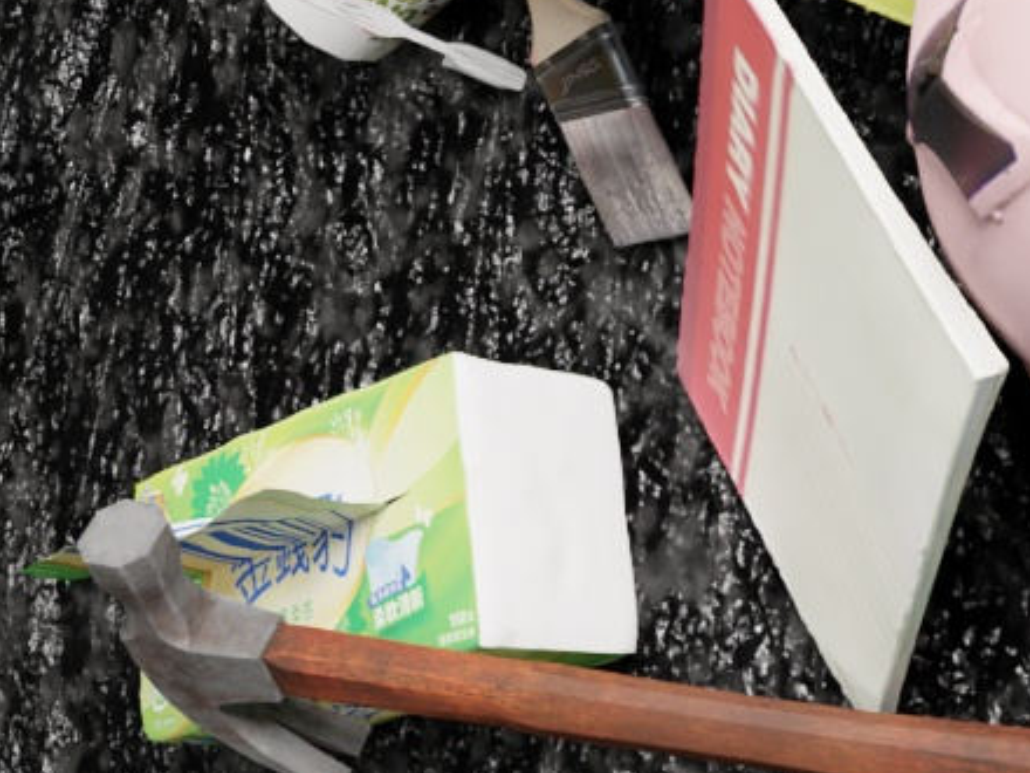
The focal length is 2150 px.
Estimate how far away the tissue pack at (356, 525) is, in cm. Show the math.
Edges: (135, 486), (628, 541)
True span ≈ 17.3 cm
Apparent span = √((628 - 135)² + (541 - 486)²) = 496 px
Distance = focal length · true span / apparent span = 2150 · 17.3 / 496 = 75.0 cm
